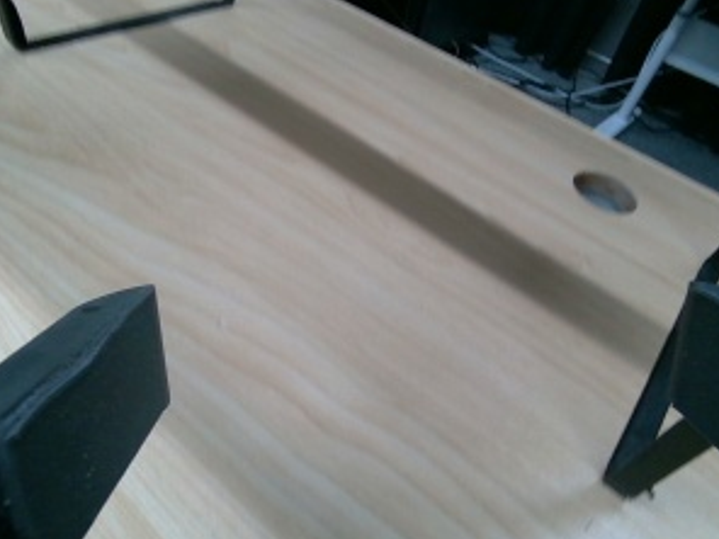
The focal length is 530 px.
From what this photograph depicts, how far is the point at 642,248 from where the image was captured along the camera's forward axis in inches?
11.91

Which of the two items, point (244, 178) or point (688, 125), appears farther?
point (688, 125)

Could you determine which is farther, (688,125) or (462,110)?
(688,125)

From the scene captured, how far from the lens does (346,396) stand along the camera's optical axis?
197 millimetres

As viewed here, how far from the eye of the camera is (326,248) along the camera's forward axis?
0.826 feet

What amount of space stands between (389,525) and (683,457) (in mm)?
97

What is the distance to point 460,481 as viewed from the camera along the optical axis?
7.20 inches

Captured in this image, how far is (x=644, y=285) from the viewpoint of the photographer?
280mm

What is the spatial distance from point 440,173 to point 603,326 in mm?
126

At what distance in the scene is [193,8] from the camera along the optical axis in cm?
41.0

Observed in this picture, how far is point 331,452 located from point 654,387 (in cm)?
14.3

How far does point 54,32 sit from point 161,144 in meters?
0.144

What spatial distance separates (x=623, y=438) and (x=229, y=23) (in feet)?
1.260

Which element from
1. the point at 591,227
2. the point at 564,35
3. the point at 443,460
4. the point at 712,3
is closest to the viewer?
the point at 443,460

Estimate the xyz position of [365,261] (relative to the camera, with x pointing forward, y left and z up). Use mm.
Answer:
(251, -3, 4)

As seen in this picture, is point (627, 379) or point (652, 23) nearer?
point (627, 379)

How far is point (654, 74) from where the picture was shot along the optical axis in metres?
1.621

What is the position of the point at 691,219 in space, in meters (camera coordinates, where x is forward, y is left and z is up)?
(0.337, -0.215, 0.032)

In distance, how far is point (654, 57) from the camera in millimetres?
1594

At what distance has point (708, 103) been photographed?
1.749 meters

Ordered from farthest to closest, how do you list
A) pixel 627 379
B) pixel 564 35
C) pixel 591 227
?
pixel 564 35 → pixel 591 227 → pixel 627 379

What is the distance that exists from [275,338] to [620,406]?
0.146 meters

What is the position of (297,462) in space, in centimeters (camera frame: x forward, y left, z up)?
(17.7, 2.0, -6.4)
